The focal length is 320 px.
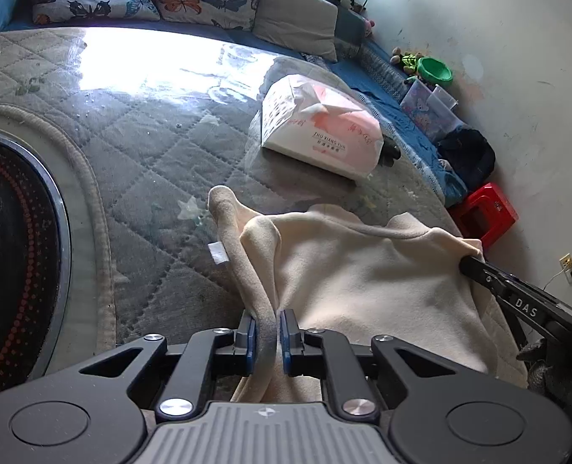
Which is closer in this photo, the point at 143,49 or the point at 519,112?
the point at 143,49

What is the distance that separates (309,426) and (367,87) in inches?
80.58

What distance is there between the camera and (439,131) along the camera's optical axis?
5.664ft

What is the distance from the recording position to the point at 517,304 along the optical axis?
6.75 inches

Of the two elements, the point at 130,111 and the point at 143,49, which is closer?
the point at 130,111

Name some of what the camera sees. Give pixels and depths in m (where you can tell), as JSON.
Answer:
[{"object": "soft cream fleece garment", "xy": [351, 282], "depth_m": 0.215}, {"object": "grey quilted desk", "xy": [148, 148], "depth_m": 0.227}, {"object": "small white tag", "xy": [219, 252]}]

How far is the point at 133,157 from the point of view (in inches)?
8.43

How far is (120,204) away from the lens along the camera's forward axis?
0.614ft

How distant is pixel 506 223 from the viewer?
145.5 cm

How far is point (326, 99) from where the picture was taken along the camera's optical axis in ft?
0.935

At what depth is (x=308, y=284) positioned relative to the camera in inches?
7.61

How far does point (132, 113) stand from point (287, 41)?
1719 mm

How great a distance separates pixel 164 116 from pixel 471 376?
0.945 ft

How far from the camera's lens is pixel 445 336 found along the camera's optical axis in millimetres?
210

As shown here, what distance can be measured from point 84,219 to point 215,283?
95 millimetres

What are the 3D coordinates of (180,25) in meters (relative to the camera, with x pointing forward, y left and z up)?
(1.203, 0.487, 0.999)

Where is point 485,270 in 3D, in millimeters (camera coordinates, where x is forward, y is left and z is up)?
(234, -175, -32)

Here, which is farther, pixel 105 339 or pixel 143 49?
pixel 143 49
